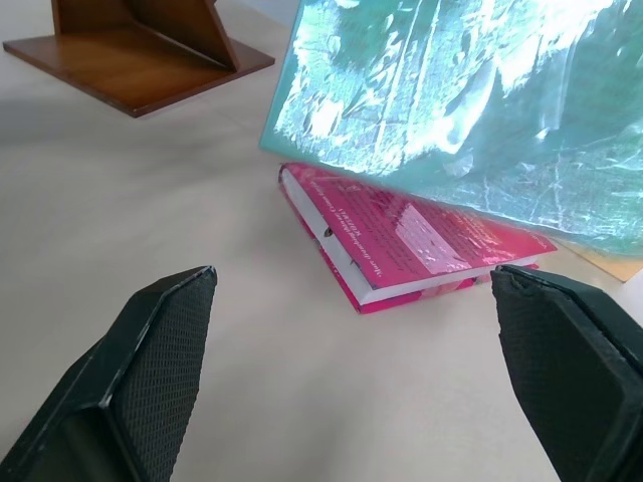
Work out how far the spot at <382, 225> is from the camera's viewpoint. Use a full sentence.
Looking through the camera, the spot at <382, 225> is about 326 millimetres away.
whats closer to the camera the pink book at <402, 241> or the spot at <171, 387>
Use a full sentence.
Looking at the pink book at <402, 241> and the spot at <171, 387>, the camera sits closer to the spot at <171, 387>.
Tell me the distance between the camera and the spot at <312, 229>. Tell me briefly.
The scene depth at the spot at <312, 229> is 335 millimetres.
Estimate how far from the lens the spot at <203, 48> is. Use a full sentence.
The spot at <203, 48> lies at roughly 490 millimetres from the camera.
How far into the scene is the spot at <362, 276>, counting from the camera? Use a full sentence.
The spot at <362, 276> has a depth from the camera of 284 millimetres.
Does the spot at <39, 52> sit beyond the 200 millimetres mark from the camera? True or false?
true
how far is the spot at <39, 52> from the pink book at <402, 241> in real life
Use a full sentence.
The direct distance between the pink book at <402, 241> and the spot at <39, 52> works out to 418 millimetres.
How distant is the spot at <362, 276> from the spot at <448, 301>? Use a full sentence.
The distance separating the spot at <448, 301> and the spot at <362, 276> is roughly 89 millimetres.
